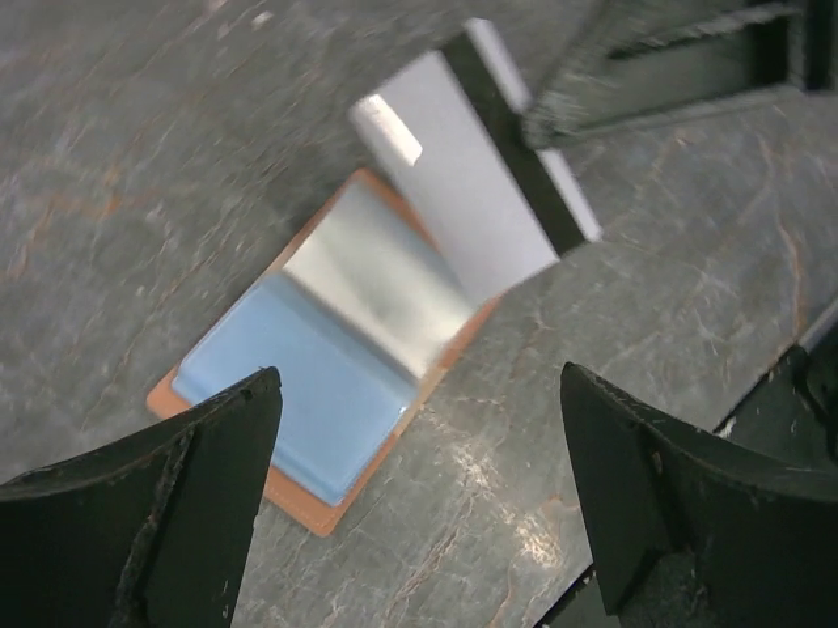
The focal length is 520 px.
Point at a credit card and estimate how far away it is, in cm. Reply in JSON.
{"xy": [478, 170], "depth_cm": 17.2}
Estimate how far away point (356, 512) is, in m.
0.249
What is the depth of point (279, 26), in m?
0.288
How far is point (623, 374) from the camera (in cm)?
30.1
